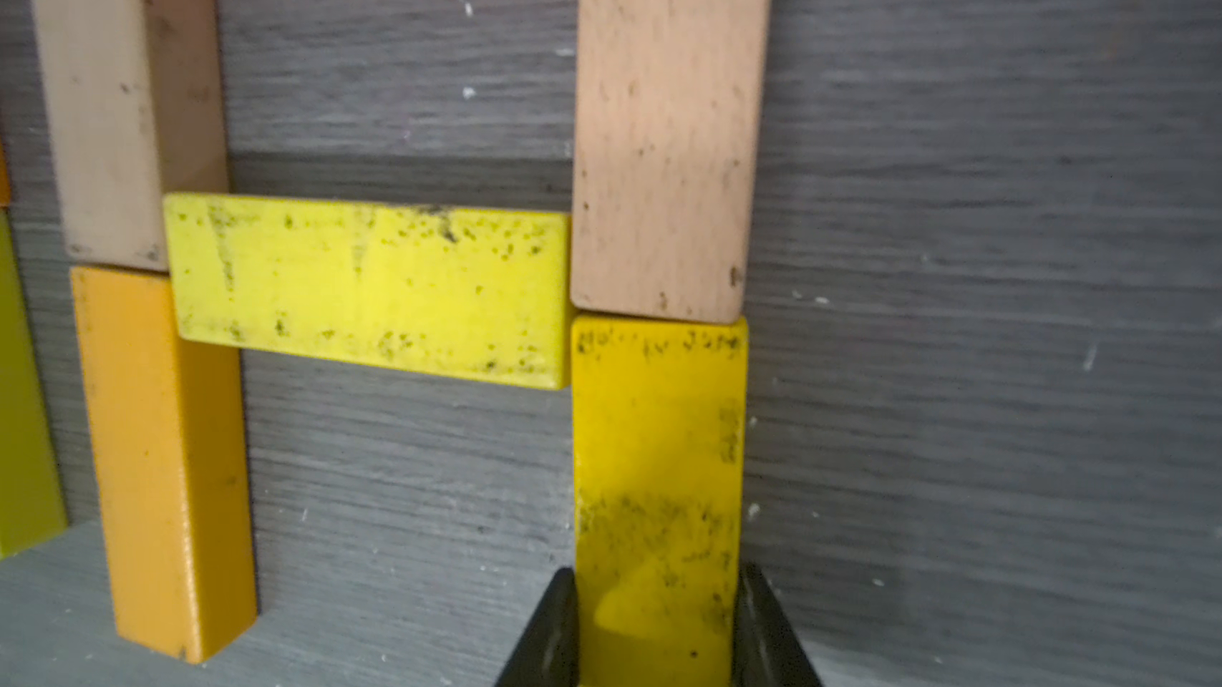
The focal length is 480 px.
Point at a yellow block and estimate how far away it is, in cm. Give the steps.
Position in the image: (656, 373)
Edges: (576, 527), (738, 532)
Size in pixels = √((738 - 576)² + (532 - 527)²) = 162 px
Actual size ≈ 2.8 cm
Distance = focal length × actual size / size in pixels = 480 × 2.8 / 162 = 8.3 cm
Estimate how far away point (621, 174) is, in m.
0.078
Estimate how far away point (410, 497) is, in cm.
11.5
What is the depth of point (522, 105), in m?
0.092
